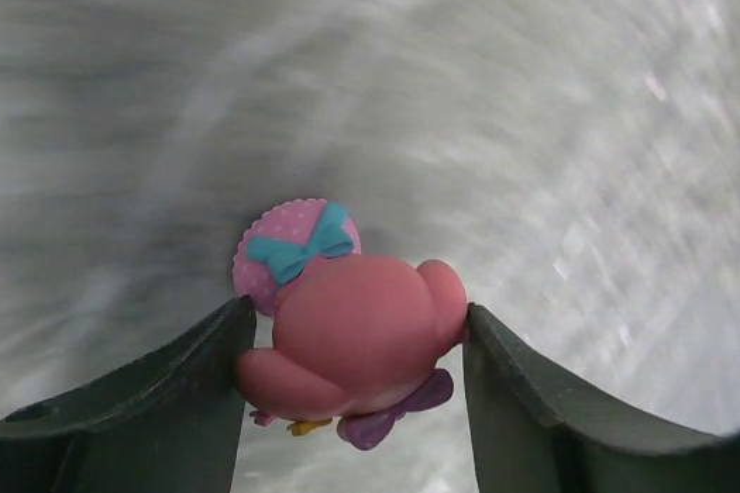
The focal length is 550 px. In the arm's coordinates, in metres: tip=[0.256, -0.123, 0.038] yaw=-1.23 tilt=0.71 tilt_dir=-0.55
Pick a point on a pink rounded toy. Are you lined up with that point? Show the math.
Pink rounded toy: at (355, 350)
Spot straight below the gripper: (359, 312)
Offset right in the picture ≈ -0.016 m
Offset up in the picture ≈ 0.010 m, ignoring height (the point only appears below the landing spot because of the viewpoint)
Picture right, in the arm's axes = (cos(yaw), sin(yaw)) = (cos(-1.23), sin(-1.23)) = (0.334, -0.942)
Picture up, in the arm's axes = (-sin(yaw), cos(yaw)) = (0.942, 0.334)
Move = offset right · picture right + offset up · picture up = -0.016 · (0.334, -0.942) + 0.010 · (0.942, 0.334) = (0.004, 0.018) m
Goal = tip + move = (0.256, -0.123) + (0.004, 0.018) = (0.260, -0.105) m
Distance to move = √(0.004² + 0.018²) = 0.018 m
Lined up (within 0.02 m)? 0.018 < 0.02, so yes
